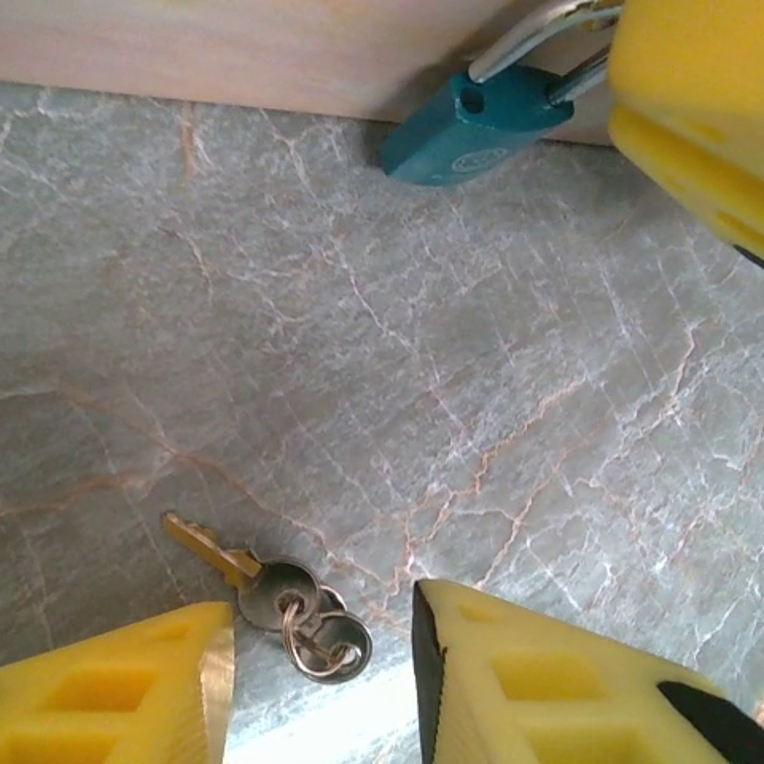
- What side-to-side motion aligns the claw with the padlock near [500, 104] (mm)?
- I'd say 30 millimeters right.
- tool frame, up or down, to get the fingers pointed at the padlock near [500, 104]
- It's up in the gripper's frame.
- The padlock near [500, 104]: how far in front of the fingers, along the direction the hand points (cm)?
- About 4.6 centimeters, forward only.
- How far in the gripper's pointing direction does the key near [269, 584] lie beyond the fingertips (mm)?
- Approx. 13 millimeters.
